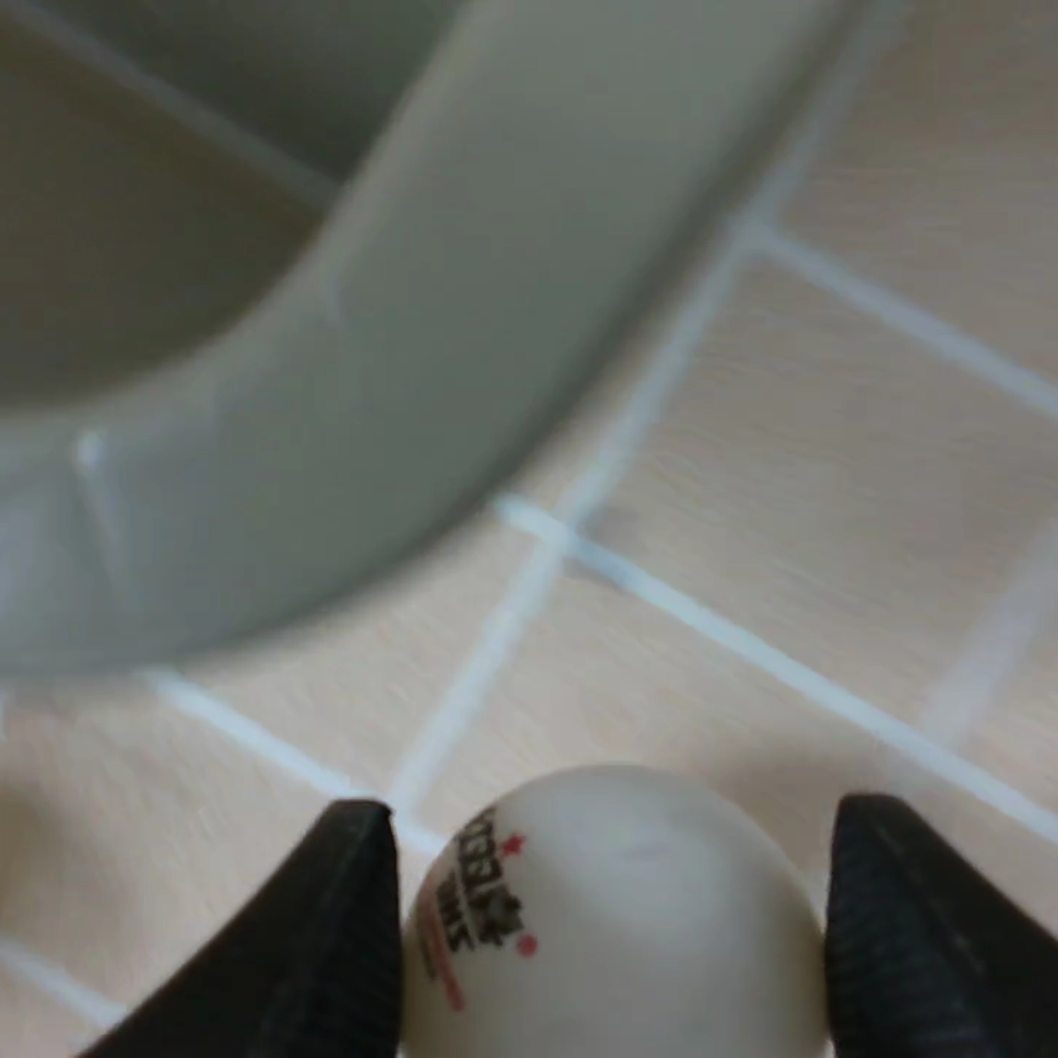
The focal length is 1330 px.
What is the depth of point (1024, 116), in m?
0.14
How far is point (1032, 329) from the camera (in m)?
0.14
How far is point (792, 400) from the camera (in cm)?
14.4
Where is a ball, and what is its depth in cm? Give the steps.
Position in the image: (613, 920)
Opposite edges: (410, 911), (814, 911)
Size in the image = 814 - 410 = 404 px
Real size ≈ 3.4 cm
Distance from the camera = focal length · real size / size in the image = 1330 · 3.4 / 404 = 11.2 cm
